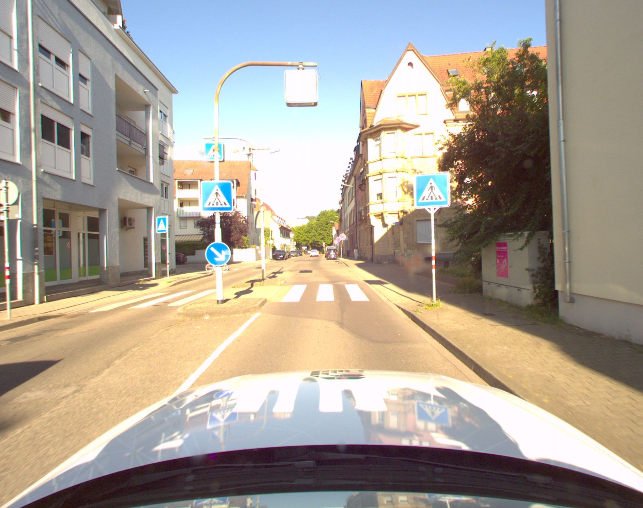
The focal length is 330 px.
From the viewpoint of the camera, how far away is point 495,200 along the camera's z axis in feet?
30.6

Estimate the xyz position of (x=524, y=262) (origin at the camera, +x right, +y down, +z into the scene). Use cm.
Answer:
(438, 18, 691)

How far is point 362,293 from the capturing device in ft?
35.0

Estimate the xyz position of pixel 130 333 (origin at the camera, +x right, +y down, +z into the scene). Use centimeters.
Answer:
(-367, 152, 653)

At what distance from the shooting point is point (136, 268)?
19.5 m

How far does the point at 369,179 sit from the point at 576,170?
21731 millimetres

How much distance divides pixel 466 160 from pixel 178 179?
45.4 metres

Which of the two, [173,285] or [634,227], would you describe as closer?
[634,227]

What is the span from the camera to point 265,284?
44.2 ft

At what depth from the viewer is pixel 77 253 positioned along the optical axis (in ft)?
47.9

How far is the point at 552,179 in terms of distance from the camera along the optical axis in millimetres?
5696

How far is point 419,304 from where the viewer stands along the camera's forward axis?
26.7 feet

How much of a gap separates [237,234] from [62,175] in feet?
109

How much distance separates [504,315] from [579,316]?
4.31ft

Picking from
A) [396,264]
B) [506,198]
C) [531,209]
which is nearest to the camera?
[531,209]

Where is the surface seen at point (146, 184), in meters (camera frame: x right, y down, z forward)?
(-9.20, -3.65, 17.62)

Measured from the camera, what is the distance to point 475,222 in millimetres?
8957

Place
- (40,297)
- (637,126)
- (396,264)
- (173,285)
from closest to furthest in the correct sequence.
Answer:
(637,126) → (40,297) → (173,285) → (396,264)

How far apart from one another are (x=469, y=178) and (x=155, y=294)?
12241mm

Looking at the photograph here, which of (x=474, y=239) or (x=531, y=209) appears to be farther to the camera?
(x=474, y=239)

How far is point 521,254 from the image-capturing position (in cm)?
699

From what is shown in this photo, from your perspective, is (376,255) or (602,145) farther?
(376,255)

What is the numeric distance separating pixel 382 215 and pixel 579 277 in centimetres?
2108
